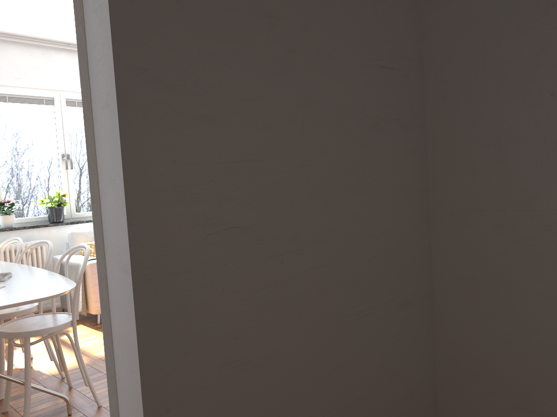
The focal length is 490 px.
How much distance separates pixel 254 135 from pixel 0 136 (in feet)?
16.7

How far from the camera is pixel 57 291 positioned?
227 centimetres

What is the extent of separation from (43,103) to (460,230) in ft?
17.2

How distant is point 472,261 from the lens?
1.57 m

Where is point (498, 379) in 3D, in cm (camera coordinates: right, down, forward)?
(70, 55, 154)

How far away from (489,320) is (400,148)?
619mm

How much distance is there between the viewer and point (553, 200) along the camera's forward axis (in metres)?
1.39

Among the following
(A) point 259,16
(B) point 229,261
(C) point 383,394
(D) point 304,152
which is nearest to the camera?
(B) point 229,261

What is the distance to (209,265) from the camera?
1.01 meters

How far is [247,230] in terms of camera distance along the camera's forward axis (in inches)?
42.9

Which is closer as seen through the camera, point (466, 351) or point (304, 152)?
point (304, 152)

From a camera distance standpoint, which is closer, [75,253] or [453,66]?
[453,66]

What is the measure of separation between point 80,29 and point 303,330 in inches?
32.8

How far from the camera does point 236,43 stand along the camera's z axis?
3.52 ft

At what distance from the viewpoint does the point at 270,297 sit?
1.14m

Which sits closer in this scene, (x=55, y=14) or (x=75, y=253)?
(x=55, y=14)

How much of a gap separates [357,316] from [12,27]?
16.1ft

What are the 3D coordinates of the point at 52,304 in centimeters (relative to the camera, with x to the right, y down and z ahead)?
(-138, 59, 296)

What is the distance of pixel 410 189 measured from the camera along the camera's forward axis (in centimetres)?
158

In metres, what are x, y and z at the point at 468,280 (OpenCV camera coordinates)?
(0.62, 0.24, 1.59)

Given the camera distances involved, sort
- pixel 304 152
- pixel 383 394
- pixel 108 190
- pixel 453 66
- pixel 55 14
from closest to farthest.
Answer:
pixel 108 190, pixel 304 152, pixel 383 394, pixel 453 66, pixel 55 14

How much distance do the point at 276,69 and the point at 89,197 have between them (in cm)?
525

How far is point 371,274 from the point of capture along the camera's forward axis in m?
1.42
